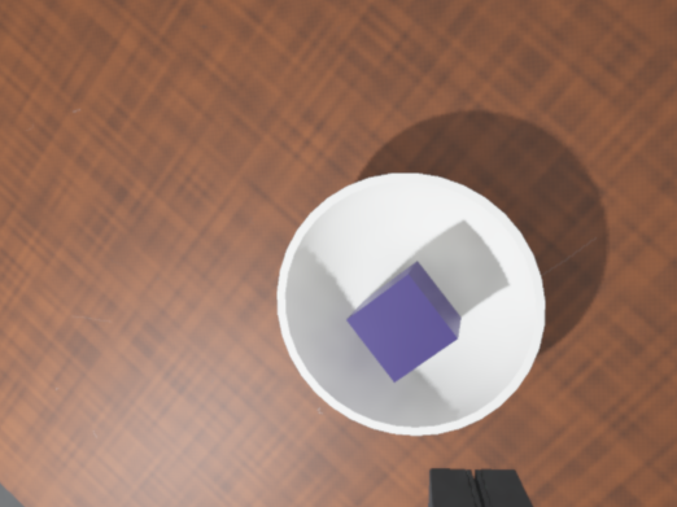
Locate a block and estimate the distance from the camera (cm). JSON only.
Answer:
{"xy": [406, 322], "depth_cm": 21.3}

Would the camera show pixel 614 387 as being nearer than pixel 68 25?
Yes

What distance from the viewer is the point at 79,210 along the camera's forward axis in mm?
279

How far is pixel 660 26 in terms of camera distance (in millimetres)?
208

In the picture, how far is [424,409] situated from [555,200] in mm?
98

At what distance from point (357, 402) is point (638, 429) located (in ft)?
0.376

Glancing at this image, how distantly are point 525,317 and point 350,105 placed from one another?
0.110 m

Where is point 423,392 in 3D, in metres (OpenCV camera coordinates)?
(0.035, 0.057, 0.238)

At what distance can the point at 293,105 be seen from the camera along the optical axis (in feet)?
0.807

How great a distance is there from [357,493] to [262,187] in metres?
0.146

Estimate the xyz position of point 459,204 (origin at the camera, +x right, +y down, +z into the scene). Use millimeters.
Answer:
(46, -19, 218)

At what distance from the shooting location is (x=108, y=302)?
283 mm

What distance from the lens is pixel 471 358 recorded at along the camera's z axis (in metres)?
0.235

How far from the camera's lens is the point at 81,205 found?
279mm

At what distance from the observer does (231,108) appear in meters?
0.253

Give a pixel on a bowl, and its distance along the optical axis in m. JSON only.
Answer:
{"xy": [378, 252], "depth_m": 0.242}

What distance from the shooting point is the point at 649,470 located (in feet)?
0.763
